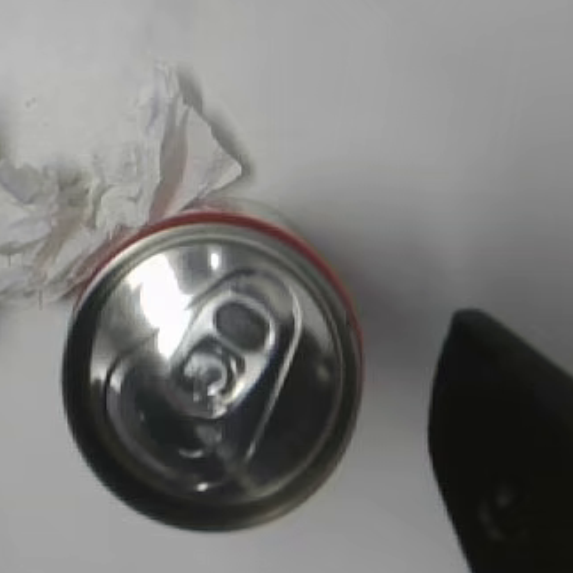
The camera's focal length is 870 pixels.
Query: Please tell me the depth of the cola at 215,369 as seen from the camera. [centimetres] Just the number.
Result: 15.4
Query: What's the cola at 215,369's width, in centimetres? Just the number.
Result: 5.4
